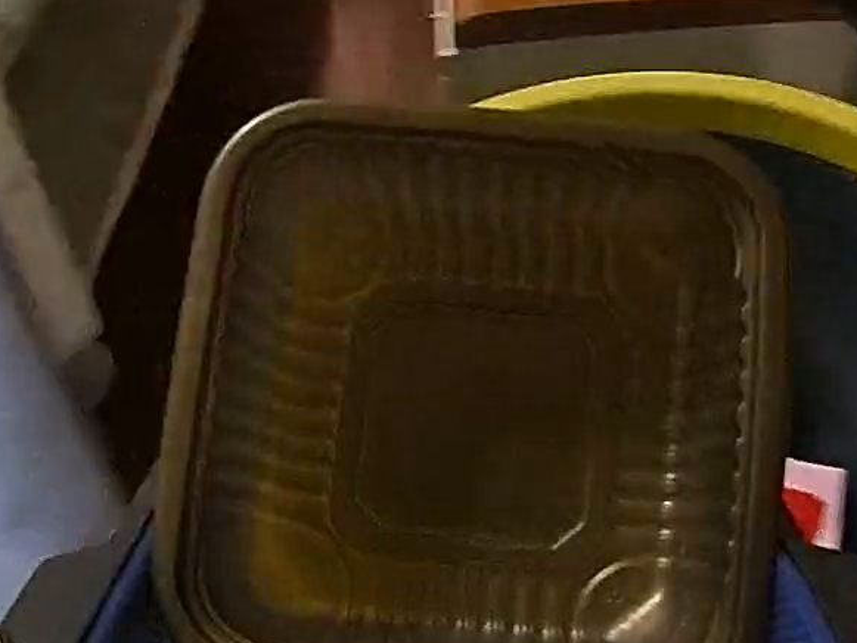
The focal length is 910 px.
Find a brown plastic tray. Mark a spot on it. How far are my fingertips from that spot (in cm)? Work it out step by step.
Where the fingertips would meet: pixel (462, 492), depth ≈ 12.9 cm
Brown plastic tray: pixel (475, 447), depth ≈ 9.9 cm
Forward = object depth - fingertip depth = 9.9 - 12.9 = -3.0 cm
Right of the fingertips ≈ 0.1 cm
Down from the fingertips ≈ -1.4 cm
Straight-line distance = √(forward² + right² + down²) = √((-3.0)² + 0.1² + (-1.4)²) = 3.3 cm
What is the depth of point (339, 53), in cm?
166.1
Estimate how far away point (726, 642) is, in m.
0.086
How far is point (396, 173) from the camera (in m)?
0.102
